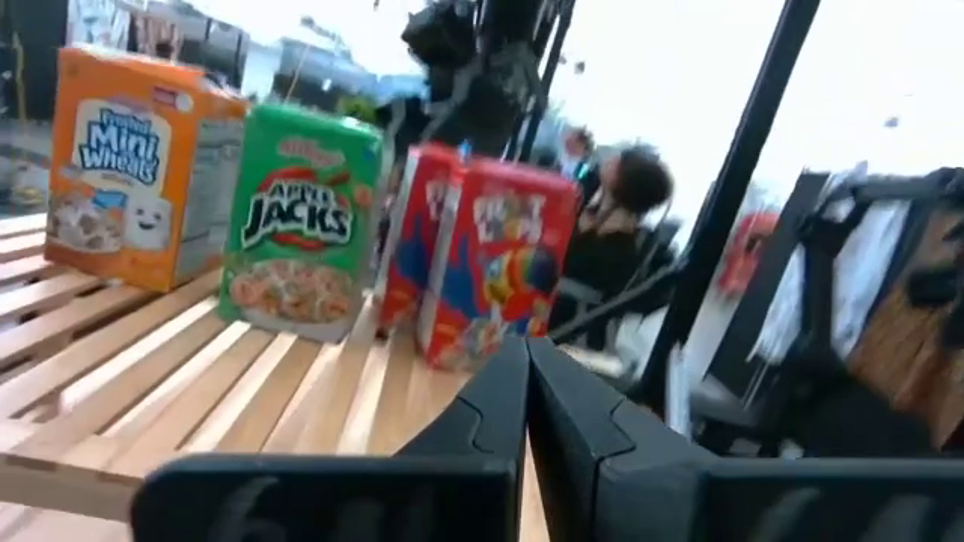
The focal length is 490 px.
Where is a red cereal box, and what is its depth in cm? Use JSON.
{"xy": [506, 223], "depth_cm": 29.0}
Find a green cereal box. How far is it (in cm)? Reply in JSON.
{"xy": [303, 213], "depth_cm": 27.0}
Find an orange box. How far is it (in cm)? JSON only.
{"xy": [148, 122], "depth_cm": 26.8}
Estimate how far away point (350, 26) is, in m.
4.626
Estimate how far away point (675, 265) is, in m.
0.759
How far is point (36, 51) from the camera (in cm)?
424.1
